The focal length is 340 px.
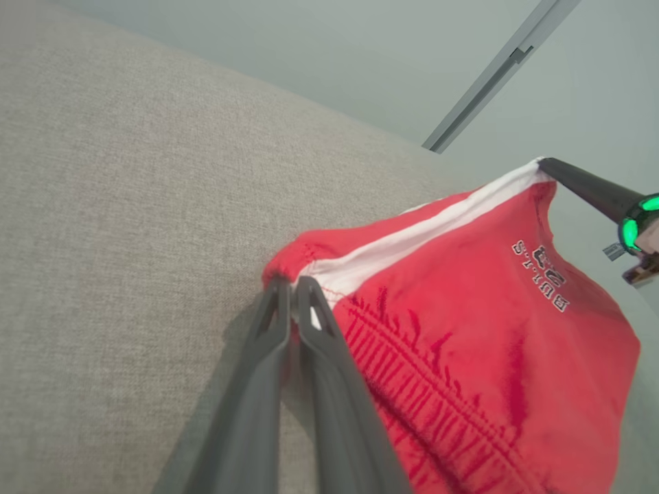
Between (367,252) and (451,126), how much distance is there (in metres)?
0.67

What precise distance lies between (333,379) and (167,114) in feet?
0.59

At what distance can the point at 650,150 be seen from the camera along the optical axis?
36.28 inches

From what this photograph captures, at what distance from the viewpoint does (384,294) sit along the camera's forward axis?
0.543ft

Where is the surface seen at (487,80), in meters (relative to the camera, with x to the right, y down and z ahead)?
(0.297, -0.316, 0.678)

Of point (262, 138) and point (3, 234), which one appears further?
point (262, 138)

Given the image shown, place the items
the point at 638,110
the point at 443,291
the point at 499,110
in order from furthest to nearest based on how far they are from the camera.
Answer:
the point at 638,110 > the point at 499,110 > the point at 443,291

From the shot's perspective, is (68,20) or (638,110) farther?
(638,110)

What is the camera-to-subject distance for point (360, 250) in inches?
6.42

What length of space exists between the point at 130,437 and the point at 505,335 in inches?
7.31

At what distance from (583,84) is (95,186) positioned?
90.3 centimetres

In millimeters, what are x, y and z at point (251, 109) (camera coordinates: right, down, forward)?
(-57, -99, 243)

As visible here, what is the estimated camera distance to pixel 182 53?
25.9cm

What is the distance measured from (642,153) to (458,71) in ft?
2.10

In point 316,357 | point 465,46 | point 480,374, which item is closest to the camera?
point 316,357

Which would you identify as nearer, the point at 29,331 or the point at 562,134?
the point at 29,331

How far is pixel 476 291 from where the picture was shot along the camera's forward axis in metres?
0.21

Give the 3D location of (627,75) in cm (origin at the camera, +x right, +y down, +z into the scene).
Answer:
(60.6, -35.0, 72.6)

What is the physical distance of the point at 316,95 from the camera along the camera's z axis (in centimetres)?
61.0

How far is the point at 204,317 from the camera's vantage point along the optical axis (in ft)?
0.40

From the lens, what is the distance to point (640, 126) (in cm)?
84.6

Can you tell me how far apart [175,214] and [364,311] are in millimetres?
93

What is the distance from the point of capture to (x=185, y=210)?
0.479ft
